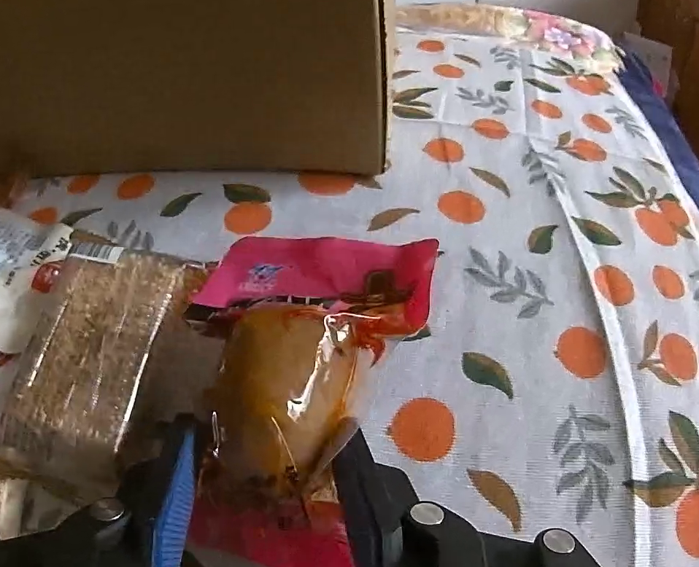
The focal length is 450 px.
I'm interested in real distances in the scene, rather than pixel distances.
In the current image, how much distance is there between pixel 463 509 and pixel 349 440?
48 millimetres

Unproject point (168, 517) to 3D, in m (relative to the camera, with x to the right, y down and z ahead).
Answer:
(-0.031, 0.042, 0.068)

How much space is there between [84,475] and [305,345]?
0.246 ft

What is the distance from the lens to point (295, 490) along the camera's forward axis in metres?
0.09

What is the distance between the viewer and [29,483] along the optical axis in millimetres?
113

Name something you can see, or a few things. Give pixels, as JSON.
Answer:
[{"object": "clear window", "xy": [306, 351]}]

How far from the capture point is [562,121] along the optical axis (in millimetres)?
236

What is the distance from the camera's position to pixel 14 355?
0.425 feet

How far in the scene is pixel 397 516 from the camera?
75mm

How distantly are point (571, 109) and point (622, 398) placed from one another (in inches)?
7.44

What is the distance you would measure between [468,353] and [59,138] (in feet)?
0.72

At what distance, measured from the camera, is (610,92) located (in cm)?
26.5

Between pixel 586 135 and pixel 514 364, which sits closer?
pixel 514 364

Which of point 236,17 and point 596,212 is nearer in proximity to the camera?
point 236,17

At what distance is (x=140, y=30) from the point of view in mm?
143

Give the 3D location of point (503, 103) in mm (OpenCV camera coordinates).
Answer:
(96, -107, 245)

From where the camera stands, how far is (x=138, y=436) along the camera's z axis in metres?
0.12

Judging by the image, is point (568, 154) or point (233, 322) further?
point (568, 154)
